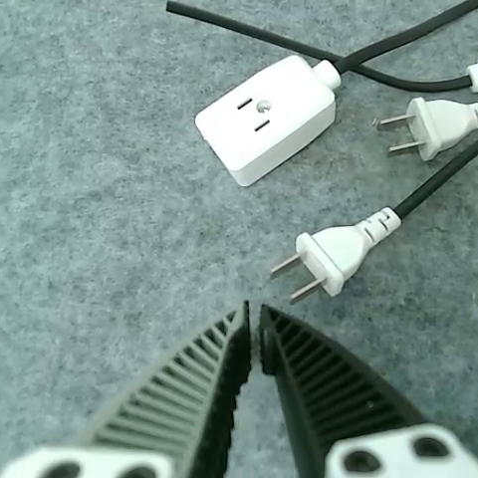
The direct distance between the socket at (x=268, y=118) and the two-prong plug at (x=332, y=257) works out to 5.1 centimetres.
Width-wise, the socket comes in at 2.9 centimetres.
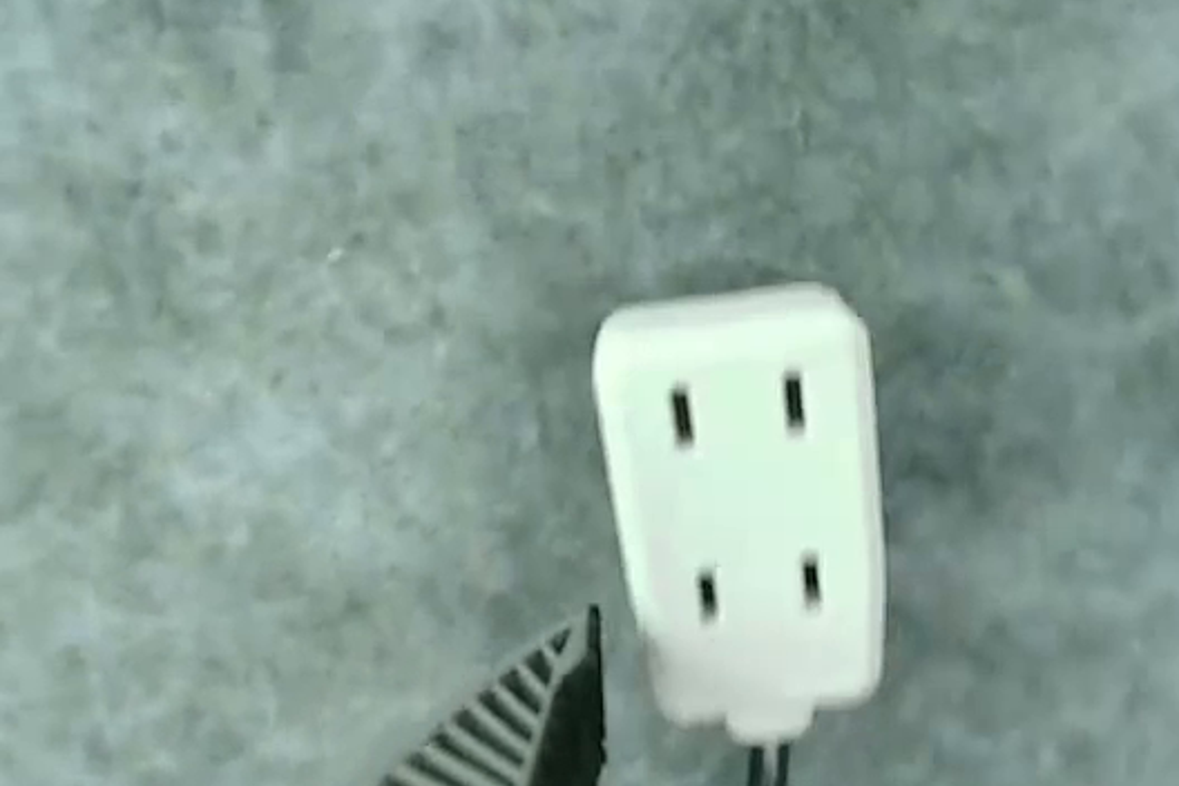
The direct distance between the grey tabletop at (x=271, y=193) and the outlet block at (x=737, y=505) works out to 5.8 centimetres.
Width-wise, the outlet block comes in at 2.7 centimetres.
